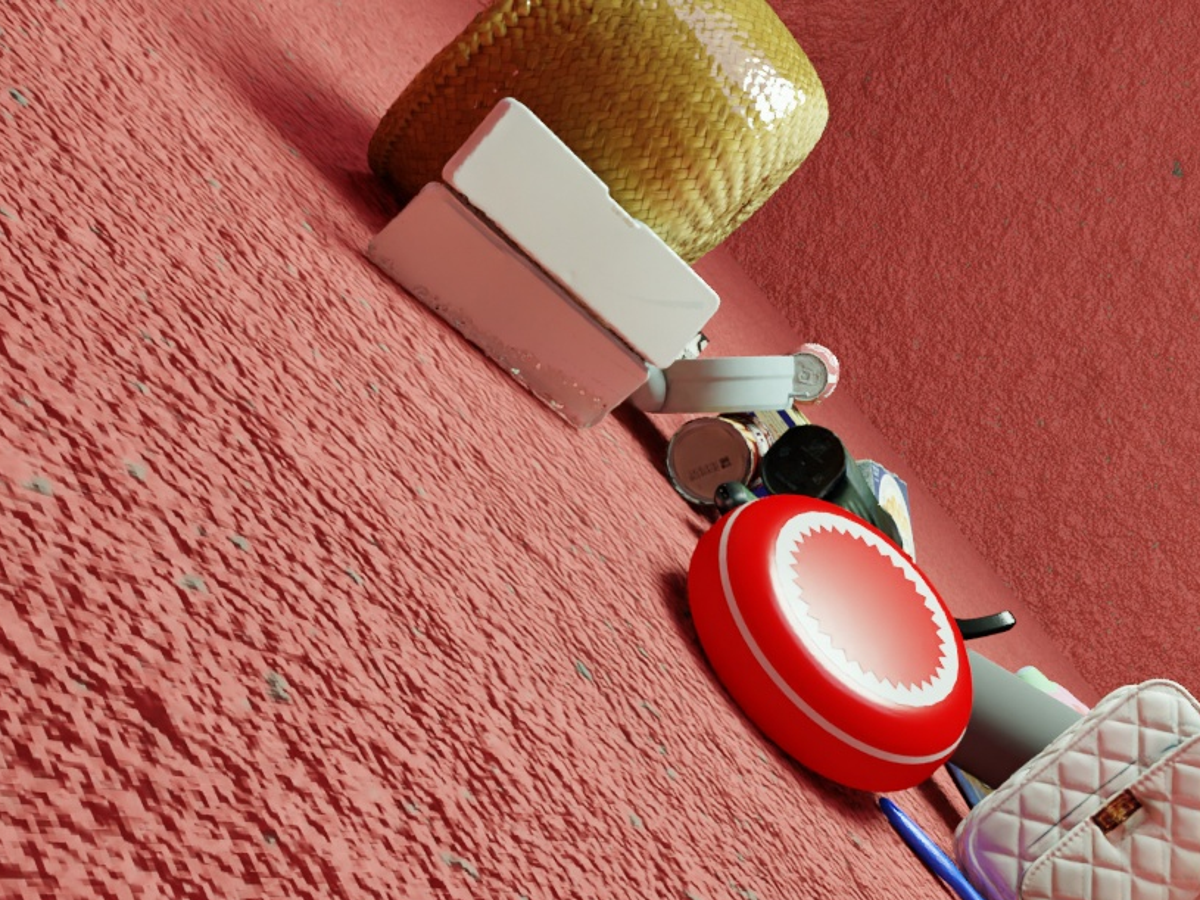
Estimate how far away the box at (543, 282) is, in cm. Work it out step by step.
Edge pixels: (452, 156), (673, 362)
True size ≈ 19.2 cm
Size in the image = √((673 - 452)² + (362 - 156)²) = 302 px
Focal length ≈ 1350 px
Distance = focal length × true size / size in the image = 1350 × 19.2 / 302 = 85.8 cm
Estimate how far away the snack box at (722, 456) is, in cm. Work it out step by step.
Edge pixels: (666, 446), (767, 446)
True size ≈ 8.2 cm
Size in the image = 767 - 666 = 101 px
Distance = focal length × true size / size in the image = 1350 × 8.2 / 101 = 109.6 cm
